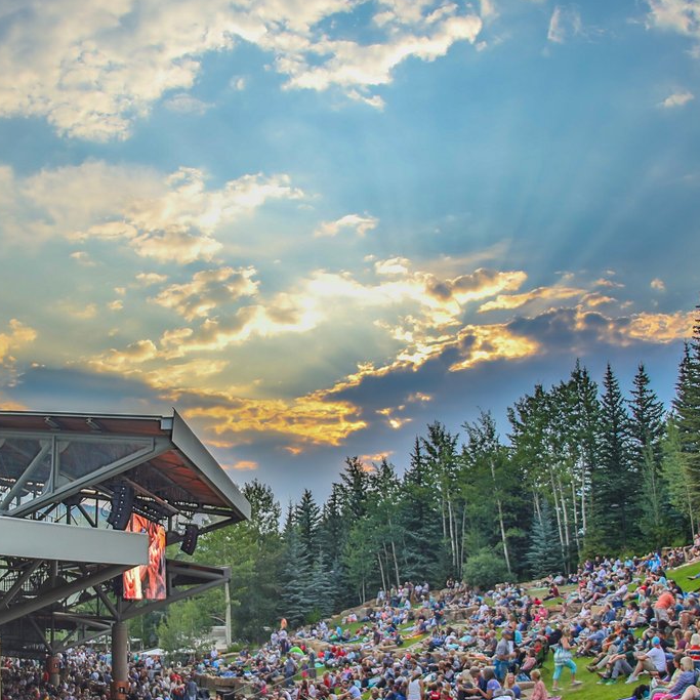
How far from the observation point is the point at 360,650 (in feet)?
142

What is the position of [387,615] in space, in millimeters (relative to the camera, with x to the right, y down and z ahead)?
(2255, 15839, 54223)

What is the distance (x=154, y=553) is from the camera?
3094 centimetres

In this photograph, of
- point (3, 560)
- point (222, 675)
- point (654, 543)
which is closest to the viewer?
point (3, 560)

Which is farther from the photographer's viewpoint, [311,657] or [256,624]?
[256,624]

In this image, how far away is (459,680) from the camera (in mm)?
21344

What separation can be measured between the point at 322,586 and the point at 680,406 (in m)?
32.7

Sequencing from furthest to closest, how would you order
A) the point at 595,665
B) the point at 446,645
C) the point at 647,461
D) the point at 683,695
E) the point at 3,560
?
the point at 647,461, the point at 446,645, the point at 3,560, the point at 595,665, the point at 683,695

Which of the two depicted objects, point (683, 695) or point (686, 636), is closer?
point (683, 695)

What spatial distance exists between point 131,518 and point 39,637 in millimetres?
14898

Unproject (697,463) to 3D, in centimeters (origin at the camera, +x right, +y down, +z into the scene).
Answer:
(1903, 639, 5228)

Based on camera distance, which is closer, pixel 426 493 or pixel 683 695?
pixel 683 695

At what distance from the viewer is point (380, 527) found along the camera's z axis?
7622 centimetres

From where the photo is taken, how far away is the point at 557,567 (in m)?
60.9

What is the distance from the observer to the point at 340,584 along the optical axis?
257 ft

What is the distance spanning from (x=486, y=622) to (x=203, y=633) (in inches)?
1653

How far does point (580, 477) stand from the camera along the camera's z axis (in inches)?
2592

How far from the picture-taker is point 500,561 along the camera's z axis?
61662mm

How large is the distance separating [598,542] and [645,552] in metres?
2.95

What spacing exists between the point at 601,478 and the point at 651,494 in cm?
668

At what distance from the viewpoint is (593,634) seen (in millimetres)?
25299

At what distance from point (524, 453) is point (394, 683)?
43217 millimetres

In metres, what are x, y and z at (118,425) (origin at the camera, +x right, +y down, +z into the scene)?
(-6.78, 2.23, 26.51)
